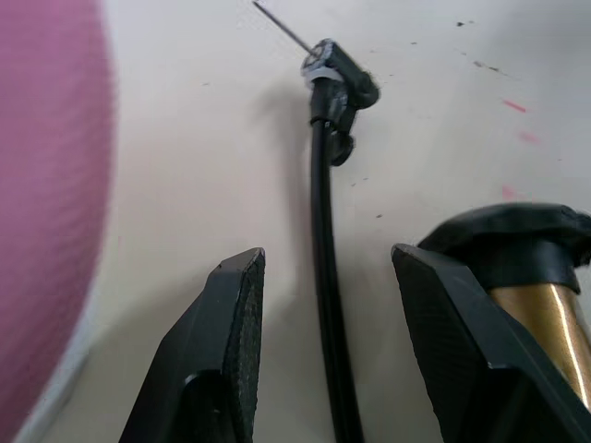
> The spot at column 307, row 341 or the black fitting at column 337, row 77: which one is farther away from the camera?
the black fitting at column 337, row 77
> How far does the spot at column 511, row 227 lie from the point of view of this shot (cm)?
9.1 cm
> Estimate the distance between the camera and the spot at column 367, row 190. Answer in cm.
13.4 cm
